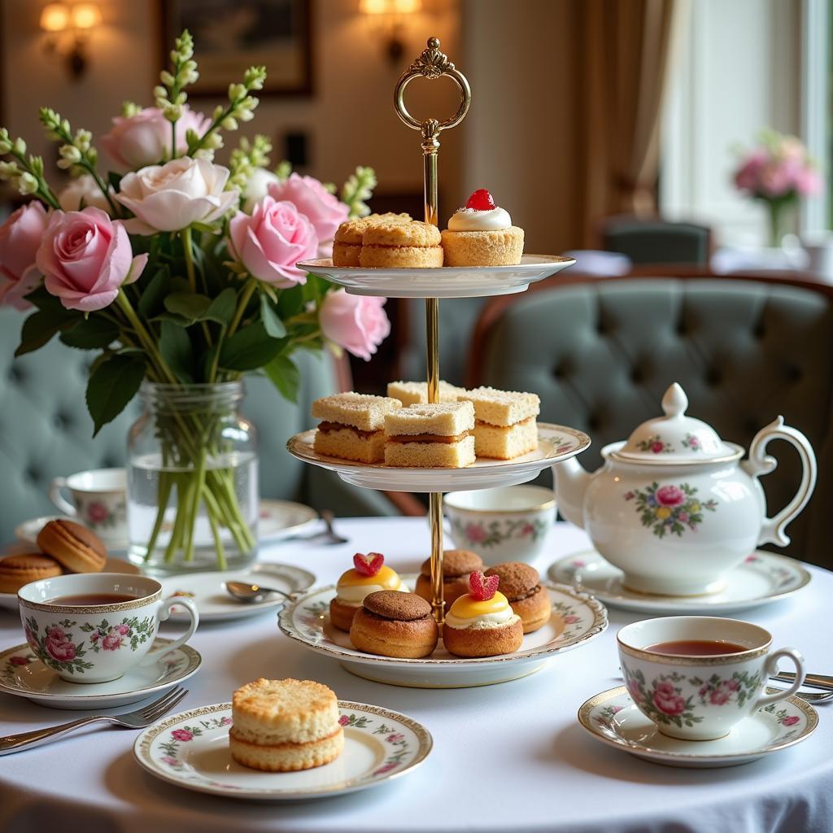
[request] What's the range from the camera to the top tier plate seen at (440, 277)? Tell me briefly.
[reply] It's about 114.0 cm away.
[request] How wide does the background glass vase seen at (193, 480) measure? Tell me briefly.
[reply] Probably around 10.1 cm.
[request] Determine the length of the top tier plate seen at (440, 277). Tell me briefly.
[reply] Somewhere around 17.2 cm.
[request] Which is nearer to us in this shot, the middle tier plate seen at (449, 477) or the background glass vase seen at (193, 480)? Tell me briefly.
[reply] It looks like the middle tier plate is nearer.
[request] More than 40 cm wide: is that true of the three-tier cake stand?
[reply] no
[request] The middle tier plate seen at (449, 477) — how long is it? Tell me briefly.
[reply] Around 19.3 cm, longest side.
